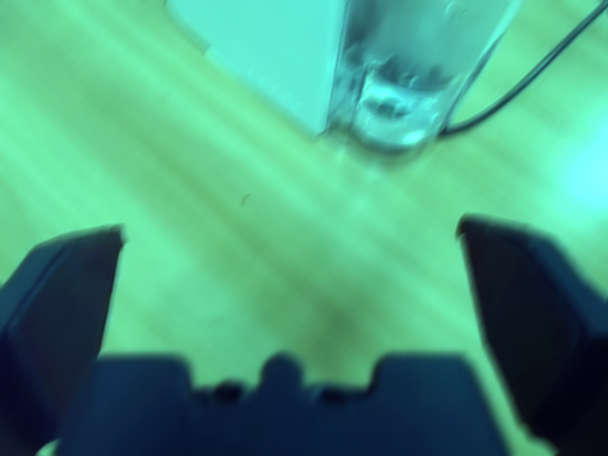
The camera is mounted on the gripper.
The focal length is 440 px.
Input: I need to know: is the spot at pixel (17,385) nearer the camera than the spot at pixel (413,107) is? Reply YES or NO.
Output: YES
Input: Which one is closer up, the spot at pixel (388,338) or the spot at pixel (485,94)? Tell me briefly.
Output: the spot at pixel (388,338)
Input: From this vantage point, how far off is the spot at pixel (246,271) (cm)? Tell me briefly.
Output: The spot at pixel (246,271) sits about 29.4 centimetres away.
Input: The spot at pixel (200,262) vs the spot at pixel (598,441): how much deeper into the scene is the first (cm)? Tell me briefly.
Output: That's about 22.0 centimetres.
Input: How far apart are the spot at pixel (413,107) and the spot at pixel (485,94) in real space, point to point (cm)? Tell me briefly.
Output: Roughly 12.4 centimetres.
